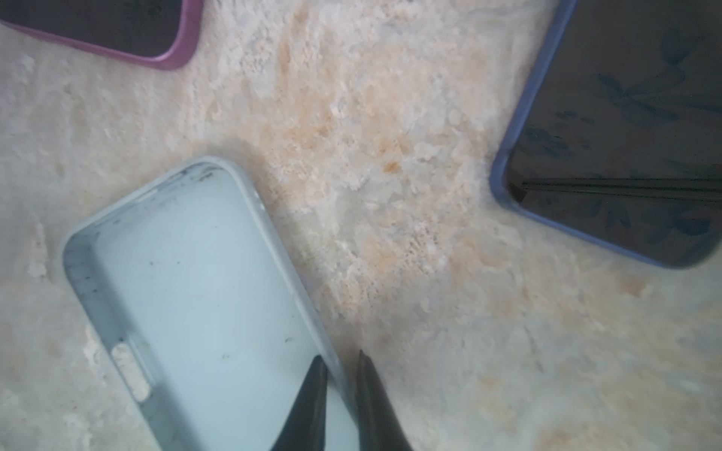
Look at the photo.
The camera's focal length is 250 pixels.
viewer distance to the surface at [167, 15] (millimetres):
79
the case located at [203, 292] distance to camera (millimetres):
97
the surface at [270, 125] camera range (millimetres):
89
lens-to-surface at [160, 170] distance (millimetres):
93
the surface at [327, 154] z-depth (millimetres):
89
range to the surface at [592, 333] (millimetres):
91
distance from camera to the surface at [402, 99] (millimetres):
85
